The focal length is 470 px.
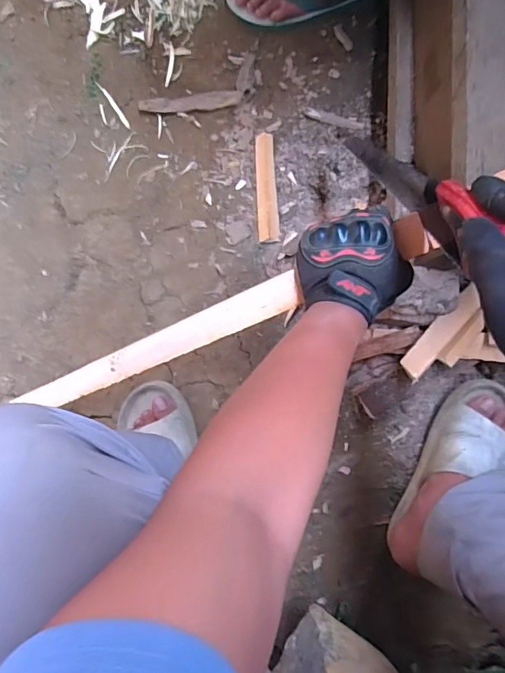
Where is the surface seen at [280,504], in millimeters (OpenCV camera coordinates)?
(18, 105, 293)

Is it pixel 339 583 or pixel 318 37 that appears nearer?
pixel 339 583

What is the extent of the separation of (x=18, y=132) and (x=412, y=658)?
3.450 ft

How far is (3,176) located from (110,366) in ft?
1.580

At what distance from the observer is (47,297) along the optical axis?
76.5cm

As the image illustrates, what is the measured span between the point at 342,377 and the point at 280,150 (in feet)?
1.675

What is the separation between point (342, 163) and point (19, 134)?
1.836 ft

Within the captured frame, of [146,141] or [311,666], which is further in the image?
[146,141]

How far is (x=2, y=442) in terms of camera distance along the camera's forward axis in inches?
9.12

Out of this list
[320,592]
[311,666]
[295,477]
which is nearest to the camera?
[295,477]

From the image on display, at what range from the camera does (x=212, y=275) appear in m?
0.759

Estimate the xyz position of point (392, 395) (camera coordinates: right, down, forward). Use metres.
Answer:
(0.207, 0.088, 0.687)

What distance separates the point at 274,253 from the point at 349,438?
1.035 ft

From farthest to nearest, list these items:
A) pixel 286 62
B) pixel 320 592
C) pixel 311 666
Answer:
1. pixel 286 62
2. pixel 320 592
3. pixel 311 666

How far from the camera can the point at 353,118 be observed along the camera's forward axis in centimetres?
78.1

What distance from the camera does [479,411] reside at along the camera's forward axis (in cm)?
66.5

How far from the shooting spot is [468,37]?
21.84 inches

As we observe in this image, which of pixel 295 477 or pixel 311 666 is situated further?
pixel 311 666

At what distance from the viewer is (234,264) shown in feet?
2.488

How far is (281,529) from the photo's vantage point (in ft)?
0.935

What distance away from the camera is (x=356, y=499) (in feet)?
2.329

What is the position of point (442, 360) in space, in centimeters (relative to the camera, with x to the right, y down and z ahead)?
(27.1, 3.4, 66.6)

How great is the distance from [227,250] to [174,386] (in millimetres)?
237
